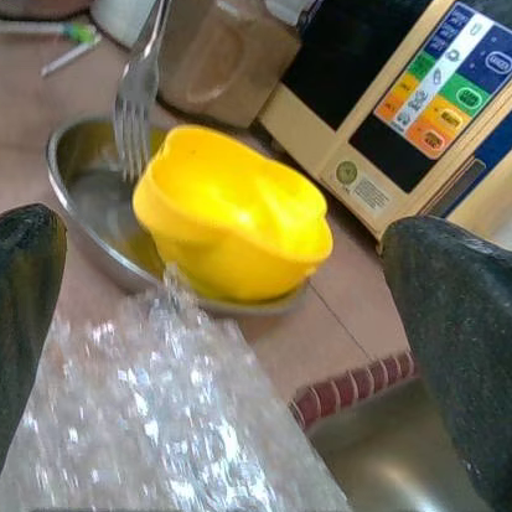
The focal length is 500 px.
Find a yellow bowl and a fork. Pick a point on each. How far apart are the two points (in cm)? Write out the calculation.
Yellow bowl: pixel (231, 210), depth ≈ 30.1 cm
Fork: pixel (135, 151), depth ≈ 27.1 cm
Gap in the image plane ≈ 6.3 cm
Depth gap = 30.1 − 27.1 = 3.0 cm
Distance = √(gap in the image plane² + depth gap²) = √(6.3² + 3.0²) = 7.0 cm
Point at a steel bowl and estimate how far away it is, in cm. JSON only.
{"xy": [93, 194], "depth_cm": 29.1}
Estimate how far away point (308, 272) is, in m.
0.255
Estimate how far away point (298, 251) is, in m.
0.274
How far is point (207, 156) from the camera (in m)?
0.294
